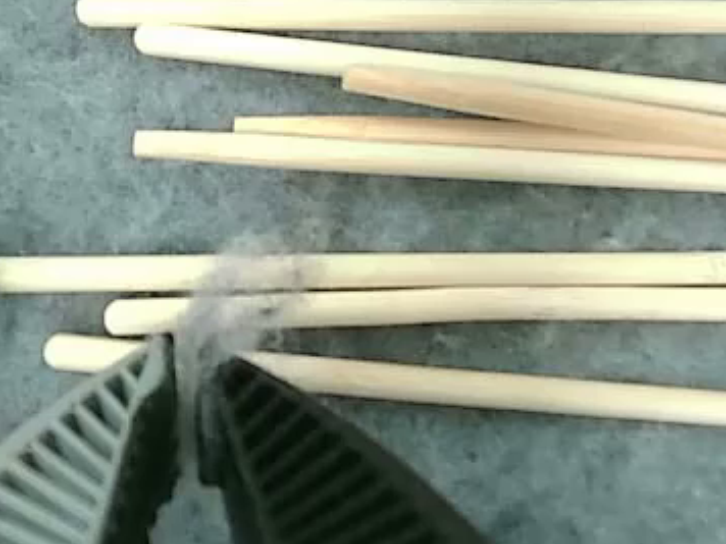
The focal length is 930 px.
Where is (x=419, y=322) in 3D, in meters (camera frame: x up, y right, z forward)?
(-0.008, 0.008, 0.141)

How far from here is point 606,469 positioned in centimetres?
14.6

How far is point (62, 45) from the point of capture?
0.136 m

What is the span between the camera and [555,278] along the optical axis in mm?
143

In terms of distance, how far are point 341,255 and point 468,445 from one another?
0.034 meters

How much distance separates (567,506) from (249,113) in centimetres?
7.6

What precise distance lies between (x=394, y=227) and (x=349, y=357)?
2.1 centimetres

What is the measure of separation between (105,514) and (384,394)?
0.054 metres

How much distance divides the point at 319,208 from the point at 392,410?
32 mm

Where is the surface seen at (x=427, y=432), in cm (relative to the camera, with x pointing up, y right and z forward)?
(-2.4, 0.9, 14.2)

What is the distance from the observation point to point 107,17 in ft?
0.444

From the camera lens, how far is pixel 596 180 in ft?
0.474

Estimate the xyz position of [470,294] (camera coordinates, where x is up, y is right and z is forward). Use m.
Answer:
(-0.003, 0.016, 0.140)

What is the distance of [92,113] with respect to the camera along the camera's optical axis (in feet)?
0.447

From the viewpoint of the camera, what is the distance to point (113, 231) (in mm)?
136

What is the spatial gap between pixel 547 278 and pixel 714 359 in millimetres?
29

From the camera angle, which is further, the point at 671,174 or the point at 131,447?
the point at 671,174

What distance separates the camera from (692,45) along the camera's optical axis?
14.9 centimetres

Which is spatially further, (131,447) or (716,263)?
(716,263)

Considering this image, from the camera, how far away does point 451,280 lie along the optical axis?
14.1 cm
